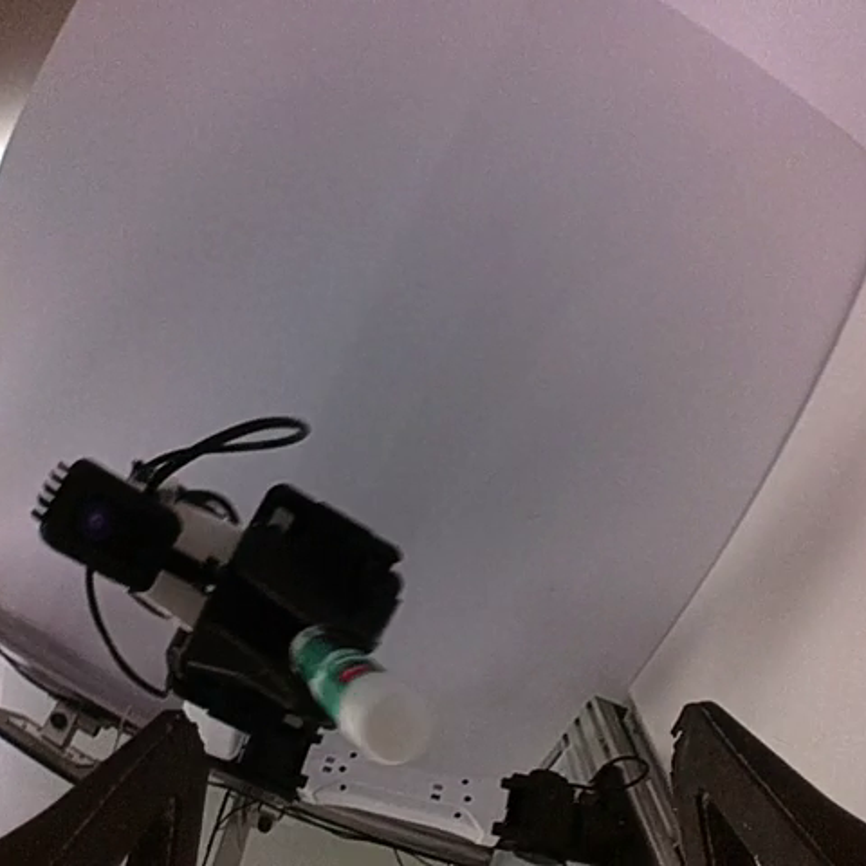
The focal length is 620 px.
### how much distance between gripper fingers and the glue stick located at 358,693
Give it in centimetres. Tell me briefly.
Close to 6.7 centimetres.

